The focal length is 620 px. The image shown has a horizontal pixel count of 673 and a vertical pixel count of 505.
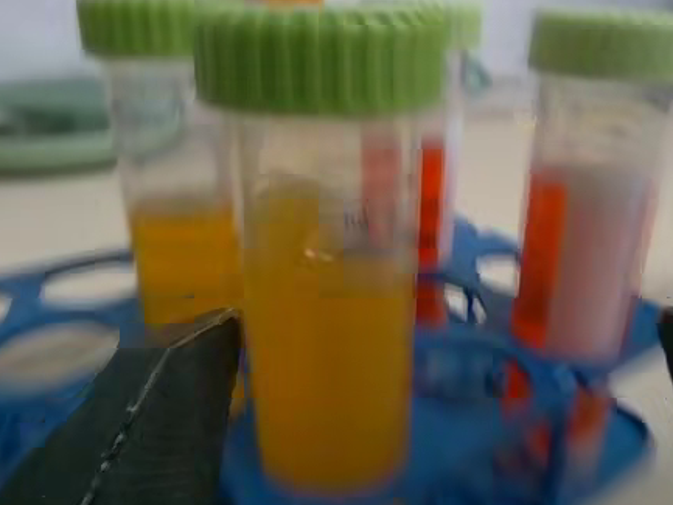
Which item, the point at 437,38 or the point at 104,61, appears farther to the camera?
the point at 104,61

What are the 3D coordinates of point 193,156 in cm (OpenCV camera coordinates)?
(-3.1, -2.1, 13.9)

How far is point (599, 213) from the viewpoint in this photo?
0.414 feet

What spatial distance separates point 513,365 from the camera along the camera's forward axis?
135 millimetres

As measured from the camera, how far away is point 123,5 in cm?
12.1

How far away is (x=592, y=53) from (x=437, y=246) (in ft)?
0.266

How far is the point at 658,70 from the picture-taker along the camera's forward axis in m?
0.114

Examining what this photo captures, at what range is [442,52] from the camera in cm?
7.9

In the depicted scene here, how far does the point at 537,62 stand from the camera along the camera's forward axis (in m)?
0.122

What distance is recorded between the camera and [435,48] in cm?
7.8

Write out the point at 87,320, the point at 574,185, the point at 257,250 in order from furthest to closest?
1. the point at 87,320
2. the point at 574,185
3. the point at 257,250

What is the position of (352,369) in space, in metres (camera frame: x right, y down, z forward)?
(0.002, 0.018, 0.093)

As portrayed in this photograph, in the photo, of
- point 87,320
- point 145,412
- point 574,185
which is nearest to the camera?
point 145,412

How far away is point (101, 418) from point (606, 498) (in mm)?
136

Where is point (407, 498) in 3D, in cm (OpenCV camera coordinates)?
(1.2, 4.2, 10.3)

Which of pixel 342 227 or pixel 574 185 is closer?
pixel 342 227

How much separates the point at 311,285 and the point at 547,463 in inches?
3.51

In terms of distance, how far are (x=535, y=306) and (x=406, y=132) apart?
0.074 meters

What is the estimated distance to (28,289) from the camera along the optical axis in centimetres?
17.4

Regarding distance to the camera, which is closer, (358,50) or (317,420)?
(358,50)

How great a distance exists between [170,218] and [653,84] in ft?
0.349

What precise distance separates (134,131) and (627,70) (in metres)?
0.100

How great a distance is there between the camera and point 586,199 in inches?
4.95
